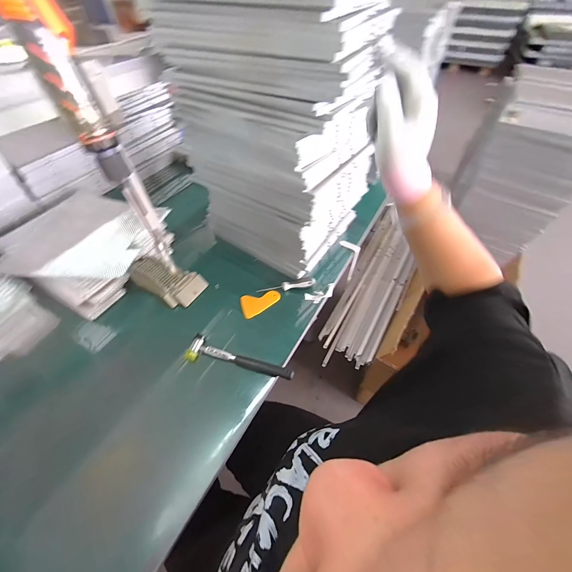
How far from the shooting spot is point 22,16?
7.94 inches

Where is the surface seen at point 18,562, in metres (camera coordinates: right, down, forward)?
(-0.573, 0.593, 0.583)

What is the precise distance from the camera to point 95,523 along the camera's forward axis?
730 mm

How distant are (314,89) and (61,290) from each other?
705mm

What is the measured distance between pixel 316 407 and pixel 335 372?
213 millimetres

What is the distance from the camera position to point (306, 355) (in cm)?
137.7

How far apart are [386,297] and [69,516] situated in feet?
3.51

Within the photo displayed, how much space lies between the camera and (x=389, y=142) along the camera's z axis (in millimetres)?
302

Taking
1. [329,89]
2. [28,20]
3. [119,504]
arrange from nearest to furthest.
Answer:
[28,20]
[329,89]
[119,504]

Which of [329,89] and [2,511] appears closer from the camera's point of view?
[329,89]

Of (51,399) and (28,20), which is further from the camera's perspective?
(51,399)

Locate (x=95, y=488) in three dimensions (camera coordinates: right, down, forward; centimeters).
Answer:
(-53.2, 56.5, 75.9)

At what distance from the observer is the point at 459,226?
360 millimetres

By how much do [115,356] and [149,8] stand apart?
2.904 feet

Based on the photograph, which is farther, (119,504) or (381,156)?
(119,504)

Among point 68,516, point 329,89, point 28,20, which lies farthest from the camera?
point 68,516

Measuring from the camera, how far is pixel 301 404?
1.13 metres

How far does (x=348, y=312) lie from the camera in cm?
91.7

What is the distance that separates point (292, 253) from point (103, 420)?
2.480 ft

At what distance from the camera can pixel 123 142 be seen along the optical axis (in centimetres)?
96.1

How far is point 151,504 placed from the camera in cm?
88.5

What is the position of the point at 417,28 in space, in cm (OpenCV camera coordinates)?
(44.5, -87.3, 92.0)

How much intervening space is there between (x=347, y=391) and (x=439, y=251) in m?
1.06
